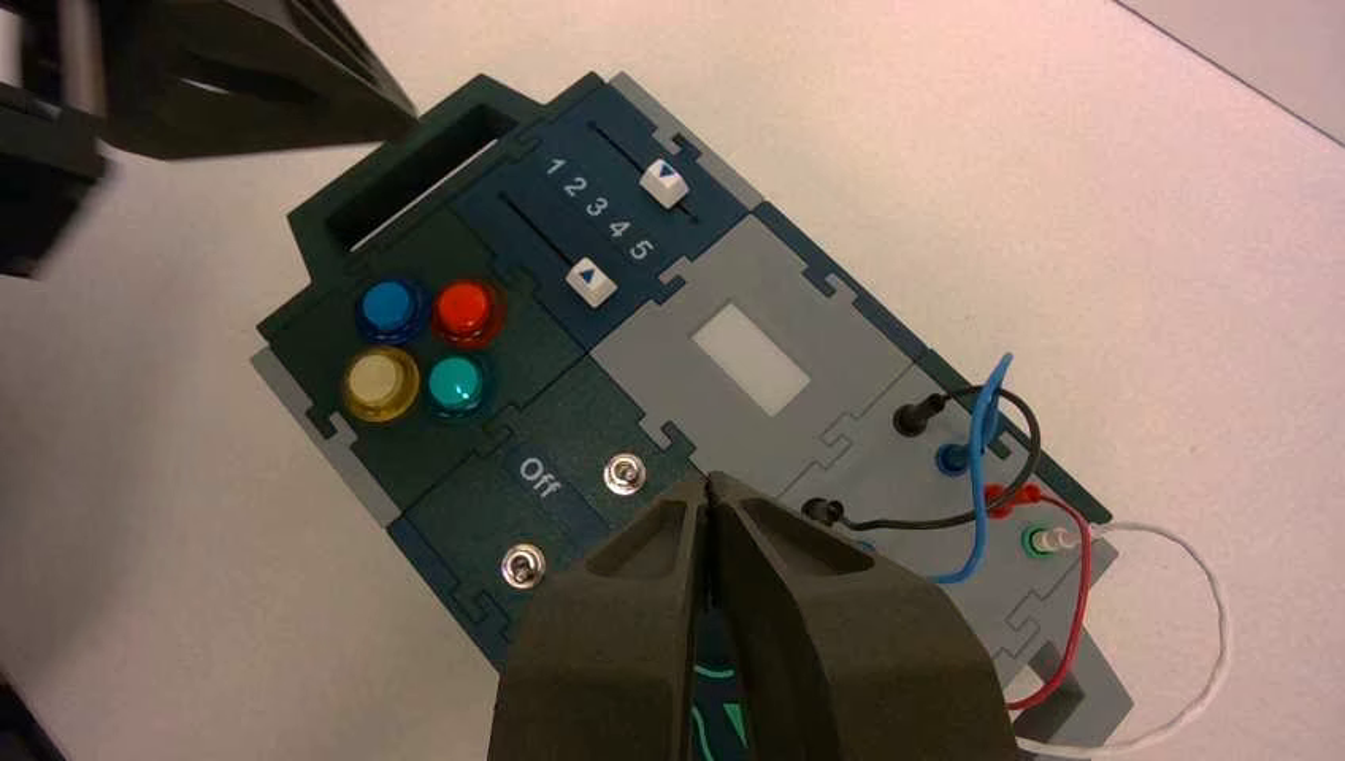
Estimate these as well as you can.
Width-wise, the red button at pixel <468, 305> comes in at 27 mm.
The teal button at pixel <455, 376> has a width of 22 mm.
